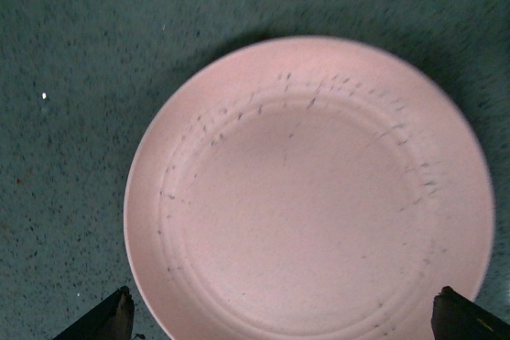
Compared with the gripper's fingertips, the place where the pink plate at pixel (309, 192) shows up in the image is higher.
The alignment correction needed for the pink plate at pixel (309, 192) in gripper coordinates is 3.2 cm right and 3.4 cm down.
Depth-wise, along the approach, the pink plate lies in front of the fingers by 14.1 cm.
